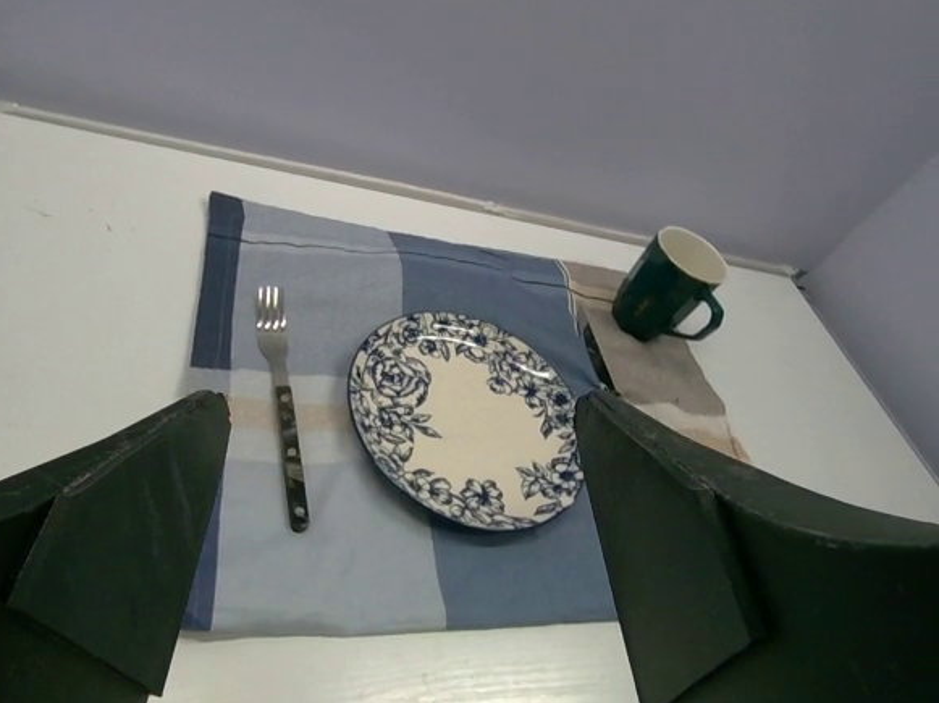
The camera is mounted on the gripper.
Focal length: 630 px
**I need the width of the mug located at (x=677, y=272). (Unit: inches)**
Probably around 4.2 inches.

**What's the range from the camera to the plate located at (x=463, y=412)? (Unit: inches)**
Somewhere near 21.2 inches.

**I want to know how far the mug located at (x=677, y=272) is from the camera. (Unit: inches)**
Maybe 24.8 inches.

**Which is closer to where the photo was taken from, the cloth located at (x=377, y=566) or the fork located at (x=272, y=320)?**
Looks like the cloth.

